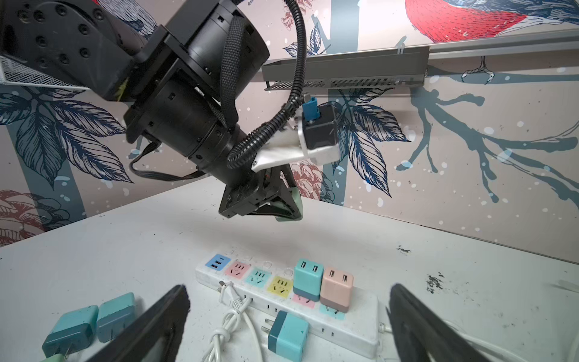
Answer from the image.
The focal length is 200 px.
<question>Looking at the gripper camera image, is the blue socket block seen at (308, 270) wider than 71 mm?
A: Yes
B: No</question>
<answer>B</answer>
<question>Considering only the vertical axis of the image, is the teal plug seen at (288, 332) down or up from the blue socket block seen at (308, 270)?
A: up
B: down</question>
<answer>B</answer>
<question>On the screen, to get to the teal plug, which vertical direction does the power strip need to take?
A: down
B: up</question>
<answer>A</answer>
